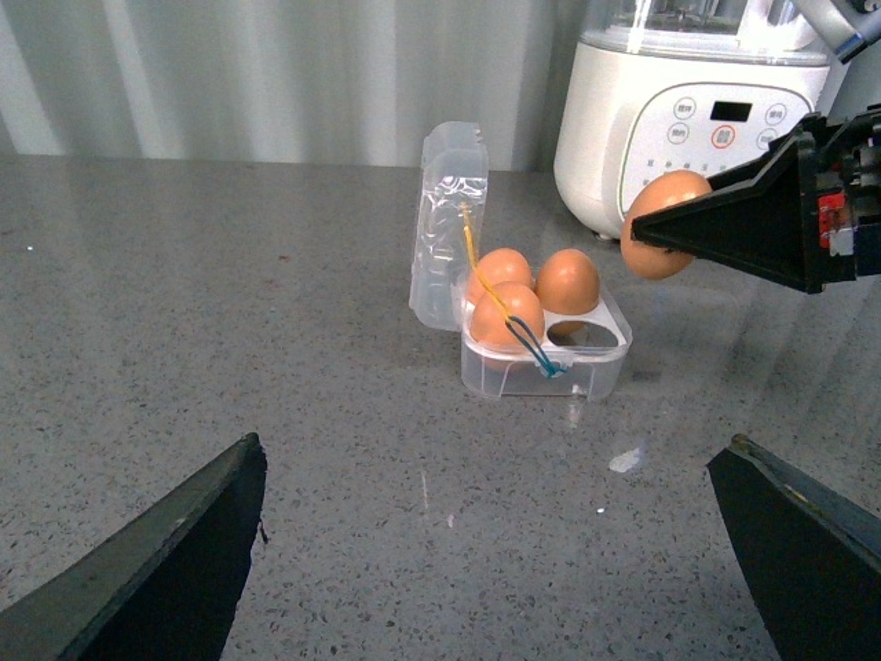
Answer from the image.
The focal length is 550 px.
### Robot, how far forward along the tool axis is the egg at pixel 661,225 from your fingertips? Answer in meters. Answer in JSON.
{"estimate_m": 0.172}

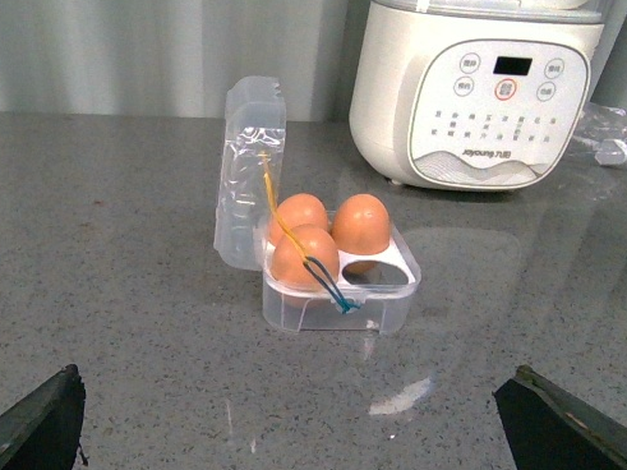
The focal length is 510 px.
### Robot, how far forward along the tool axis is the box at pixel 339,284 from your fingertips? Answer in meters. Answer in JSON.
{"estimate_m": 0.187}

